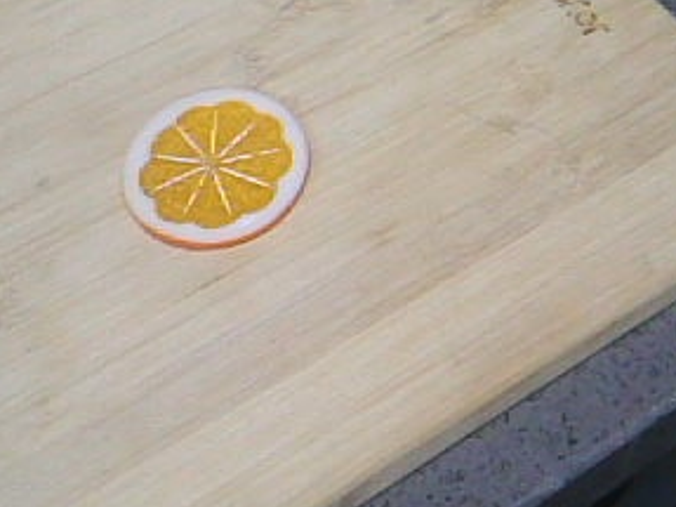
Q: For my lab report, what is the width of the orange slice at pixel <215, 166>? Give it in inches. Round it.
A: Just about 2 inches.
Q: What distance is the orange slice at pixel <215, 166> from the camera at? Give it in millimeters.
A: I'd estimate 355 millimeters.
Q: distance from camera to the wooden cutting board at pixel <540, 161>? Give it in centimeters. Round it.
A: I'd estimate 36 centimeters.
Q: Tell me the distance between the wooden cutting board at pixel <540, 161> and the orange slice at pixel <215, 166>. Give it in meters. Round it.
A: Somewhere around 0.10 meters.
